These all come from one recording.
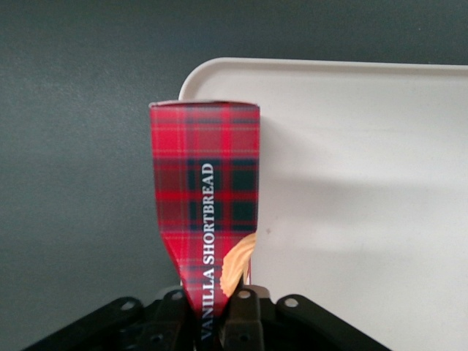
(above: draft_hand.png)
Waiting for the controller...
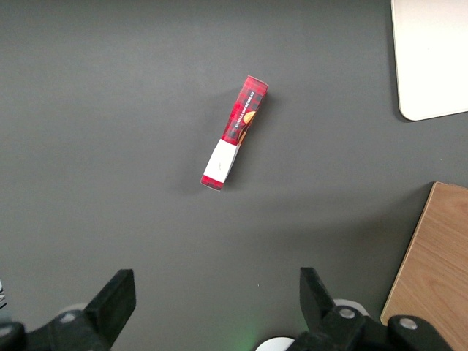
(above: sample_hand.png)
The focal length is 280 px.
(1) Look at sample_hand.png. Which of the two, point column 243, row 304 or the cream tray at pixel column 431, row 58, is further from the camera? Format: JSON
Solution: {"estimate": "point column 243, row 304"}
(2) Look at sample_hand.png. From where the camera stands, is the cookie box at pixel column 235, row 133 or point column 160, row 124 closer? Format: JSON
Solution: {"estimate": "cookie box at pixel column 235, row 133"}
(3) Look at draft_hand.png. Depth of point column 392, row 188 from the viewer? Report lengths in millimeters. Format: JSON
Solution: {"estimate_mm": 235}
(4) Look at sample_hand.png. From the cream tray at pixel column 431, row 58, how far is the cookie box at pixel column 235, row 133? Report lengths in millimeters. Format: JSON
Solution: {"estimate_mm": 424}
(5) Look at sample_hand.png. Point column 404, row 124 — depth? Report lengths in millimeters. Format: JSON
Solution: {"estimate_mm": 593}
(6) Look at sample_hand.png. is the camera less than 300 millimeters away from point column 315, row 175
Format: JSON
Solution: {"estimate": false}
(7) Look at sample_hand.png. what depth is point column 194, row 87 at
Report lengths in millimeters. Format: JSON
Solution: {"estimate_mm": 594}
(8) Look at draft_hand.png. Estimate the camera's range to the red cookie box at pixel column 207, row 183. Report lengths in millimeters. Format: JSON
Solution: {"estimate_mm": 105}
